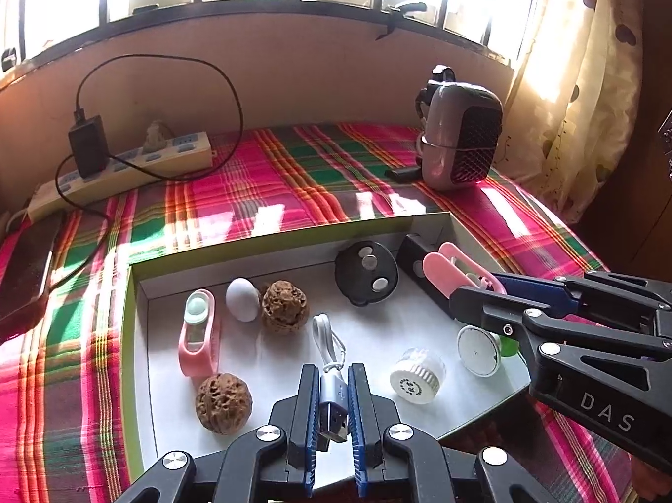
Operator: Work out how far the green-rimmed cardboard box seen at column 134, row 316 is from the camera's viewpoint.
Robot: 5.9 in.
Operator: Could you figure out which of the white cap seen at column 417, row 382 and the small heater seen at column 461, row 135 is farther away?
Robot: The small heater.
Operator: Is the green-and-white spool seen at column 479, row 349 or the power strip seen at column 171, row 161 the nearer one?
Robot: The green-and-white spool.
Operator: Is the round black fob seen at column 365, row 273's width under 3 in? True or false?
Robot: True.
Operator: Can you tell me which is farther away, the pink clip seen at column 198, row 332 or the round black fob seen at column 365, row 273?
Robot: The round black fob.
